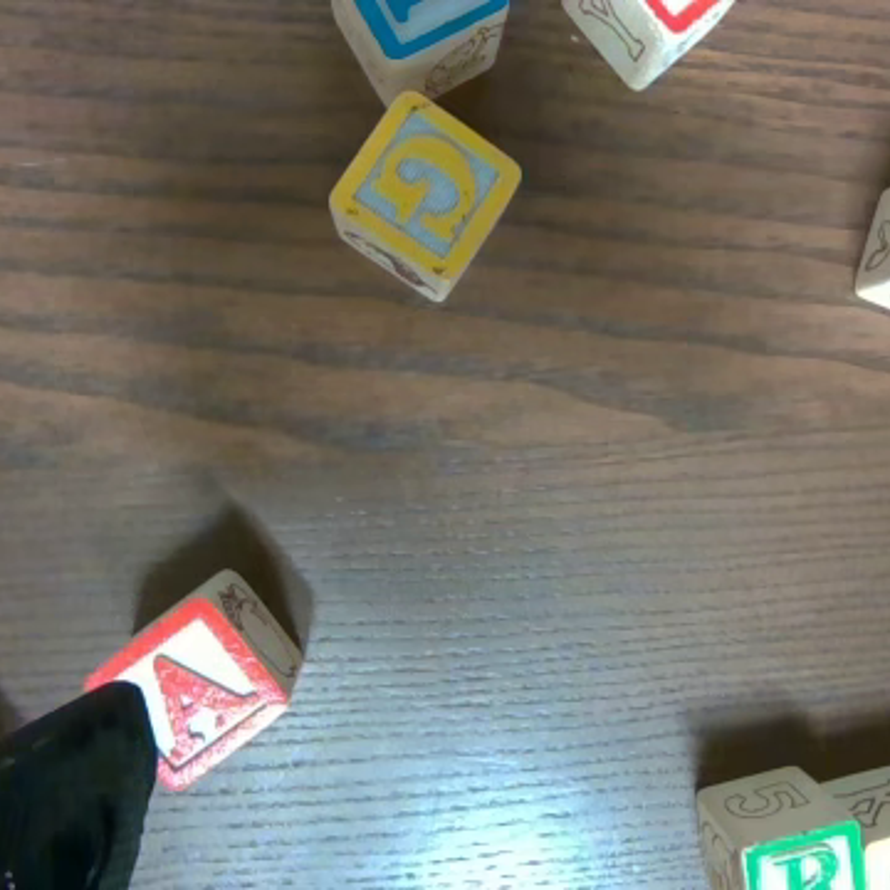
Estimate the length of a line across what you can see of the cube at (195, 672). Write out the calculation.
Real size ≈ 3.1 cm
Opposite edges: (154, 621), (249, 738)
Size in pixels = √((249 − 154)² + (738 − 621)²) = 151 px
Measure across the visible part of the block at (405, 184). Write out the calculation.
Real size ≈ 3.1 cm
Opposite edges: (359, 152), (485, 239)
Size in pixels = √((485 − 359)² + (239 − 152)²) = 153 px
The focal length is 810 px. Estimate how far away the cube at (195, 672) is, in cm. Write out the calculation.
Depth = focal length × real size / size in pixels = 810 × 3.1 / 151 = 16.6 cm
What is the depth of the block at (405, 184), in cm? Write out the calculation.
Depth = focal length × real size / size in pixels = 810 × 3.1 / 153 = 16.4 cm
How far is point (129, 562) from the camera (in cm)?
18.7
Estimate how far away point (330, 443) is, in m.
0.194
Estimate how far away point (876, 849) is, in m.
0.187
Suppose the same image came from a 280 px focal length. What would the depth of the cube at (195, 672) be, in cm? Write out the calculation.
Depth = focal length × real size / size in pixels = 280 × 3.1 / 151 = 5.7 cm
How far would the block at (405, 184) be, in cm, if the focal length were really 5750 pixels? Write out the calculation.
Depth = focal length × real size / size in pixels = 5750 × 3.1 / 153 = 116.5 cm
